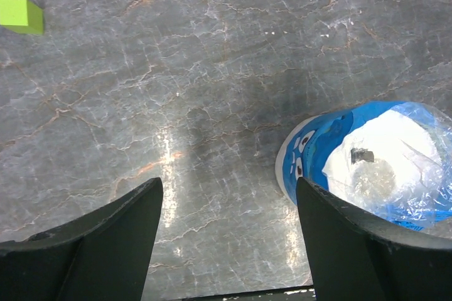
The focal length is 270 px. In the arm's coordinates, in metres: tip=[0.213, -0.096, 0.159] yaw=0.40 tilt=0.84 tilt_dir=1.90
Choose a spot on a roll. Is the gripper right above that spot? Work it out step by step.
Roll: at (389, 163)
Going straight down, the gripper lands at: (220, 163)
Error right in the image ≈ 0.106 m
Error up in the image ≈ 0.009 m
Image right, in the arm's axes = (cos(yaw), sin(yaw)) = (cos(0.40), sin(0.40)) = (0.921, 0.389)
Image up, in the arm's axes = (-sin(yaw), cos(yaw)) = (-0.389, 0.921)
Move = error right × image right + error up × image up = 0.106 × (0.921, 0.389) + 0.009 × (-0.389, 0.921) = (0.094, 0.050) m
Goal = tip + move = (0.213, -0.096) + (0.094, 0.050) = (0.307, -0.046) m
Length of the move = √(0.094² + 0.050²) = 0.106 m
Lined up (within 0.02 m)? 0.106 ≥ 0.02, so no
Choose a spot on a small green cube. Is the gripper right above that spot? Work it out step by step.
Small green cube: at (20, 14)
Going straight down, the gripper lands at: (220, 163)
Error right in the image ≈ -0.182 m
Error up in the image ≈ 0.141 m
Image right, in the arm's axes = (cos(yaw), sin(yaw)) = (cos(0.40), sin(0.40)) = (0.921, 0.389)
Image up, in the arm's axes = (-sin(yaw), cos(yaw)) = (-0.389, 0.921)
Move = error right × image right + error up × image up = -0.182 × (0.921, 0.389) + 0.141 × (-0.389, 0.921) = (-0.222, 0.059) m
Goal = tip + move = (0.213, -0.096) + (-0.222, 0.059) = (-0.009, -0.037) m
Length of the move = √((-0.222)² + 0.059²) = 0.230 m
Lined up (within 0.02 m)? 0.230 ≥ 0.02, so no
